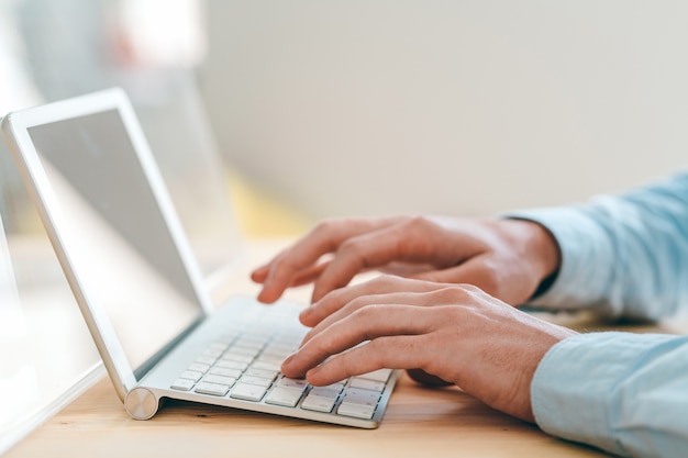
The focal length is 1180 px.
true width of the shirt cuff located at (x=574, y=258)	70 millimeters
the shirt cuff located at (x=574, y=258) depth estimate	789 millimeters
